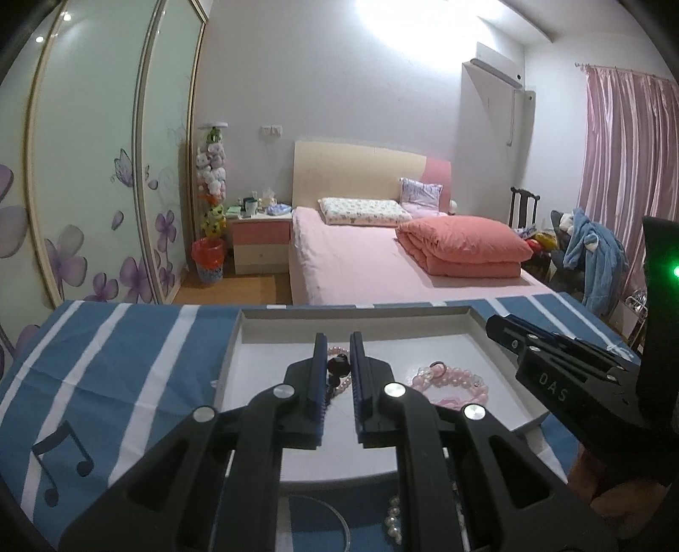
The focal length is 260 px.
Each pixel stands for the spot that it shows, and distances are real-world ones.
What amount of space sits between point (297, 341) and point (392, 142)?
222.4cm

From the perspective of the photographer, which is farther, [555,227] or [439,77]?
[439,77]

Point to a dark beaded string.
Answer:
(338,366)

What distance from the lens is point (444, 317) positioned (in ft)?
1.15

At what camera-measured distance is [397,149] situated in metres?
2.09

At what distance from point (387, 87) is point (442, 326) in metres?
2.29

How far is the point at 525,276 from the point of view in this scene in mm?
1343

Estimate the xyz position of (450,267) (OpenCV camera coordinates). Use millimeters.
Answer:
(555, -48, 1211)

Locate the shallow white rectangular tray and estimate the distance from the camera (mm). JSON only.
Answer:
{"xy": [357, 313], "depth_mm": 327}

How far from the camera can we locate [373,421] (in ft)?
0.23

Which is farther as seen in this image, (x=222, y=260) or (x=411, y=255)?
(x=222, y=260)

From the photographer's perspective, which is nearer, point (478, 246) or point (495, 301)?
point (495, 301)

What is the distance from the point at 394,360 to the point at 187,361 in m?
0.24

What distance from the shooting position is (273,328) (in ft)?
1.01

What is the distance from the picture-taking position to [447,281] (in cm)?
120.3

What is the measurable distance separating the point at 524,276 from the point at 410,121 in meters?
1.63

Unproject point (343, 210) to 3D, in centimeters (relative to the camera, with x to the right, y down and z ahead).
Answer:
(3.8, -46.9, 180.3)

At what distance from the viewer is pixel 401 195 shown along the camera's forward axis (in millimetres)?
2165

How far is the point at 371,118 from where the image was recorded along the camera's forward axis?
1.93 metres
